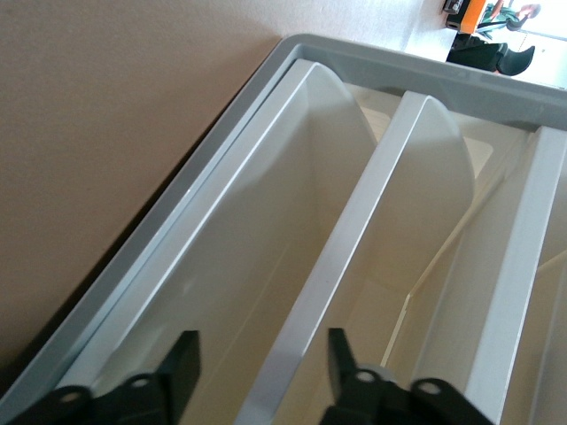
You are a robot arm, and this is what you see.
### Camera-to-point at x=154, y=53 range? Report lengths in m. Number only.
0.128

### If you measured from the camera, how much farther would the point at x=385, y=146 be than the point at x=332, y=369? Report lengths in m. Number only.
0.031

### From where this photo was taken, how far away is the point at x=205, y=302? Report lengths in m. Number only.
0.211

